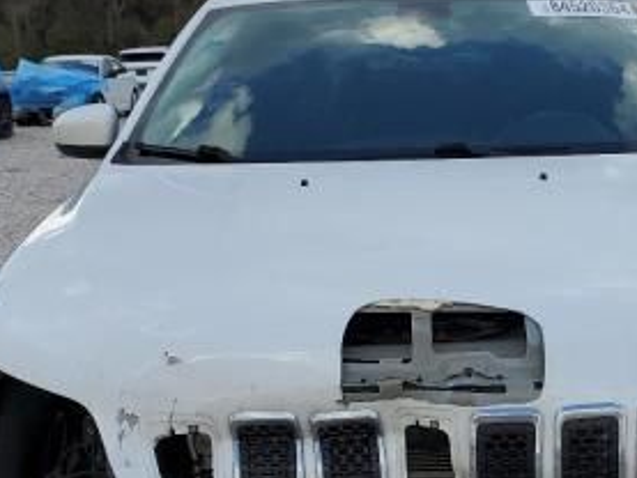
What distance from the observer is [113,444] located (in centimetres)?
237

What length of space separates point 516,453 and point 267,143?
159cm

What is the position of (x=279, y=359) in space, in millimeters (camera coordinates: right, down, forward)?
(-75, 235, 2303)

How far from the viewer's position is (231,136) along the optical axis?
3592 mm

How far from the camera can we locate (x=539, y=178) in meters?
3.03

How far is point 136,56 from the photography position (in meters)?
25.5

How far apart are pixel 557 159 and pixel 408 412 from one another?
3.92 ft

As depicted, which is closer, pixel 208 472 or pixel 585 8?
pixel 208 472

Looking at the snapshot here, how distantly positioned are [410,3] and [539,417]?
2.17 metres

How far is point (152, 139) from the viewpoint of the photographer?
3.67 m

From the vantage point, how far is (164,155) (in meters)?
3.57

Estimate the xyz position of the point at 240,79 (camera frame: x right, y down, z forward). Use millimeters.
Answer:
(-239, -498, 3831)

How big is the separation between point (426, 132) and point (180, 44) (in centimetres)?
107

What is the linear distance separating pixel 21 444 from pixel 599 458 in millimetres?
1332

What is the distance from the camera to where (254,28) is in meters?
4.08

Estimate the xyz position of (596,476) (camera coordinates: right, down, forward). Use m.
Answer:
(0.53, 0.45, 2.18)

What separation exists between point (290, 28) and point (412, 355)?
1.94 m

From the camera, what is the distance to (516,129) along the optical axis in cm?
341

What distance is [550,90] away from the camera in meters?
3.56

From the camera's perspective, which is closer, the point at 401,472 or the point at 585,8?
the point at 401,472
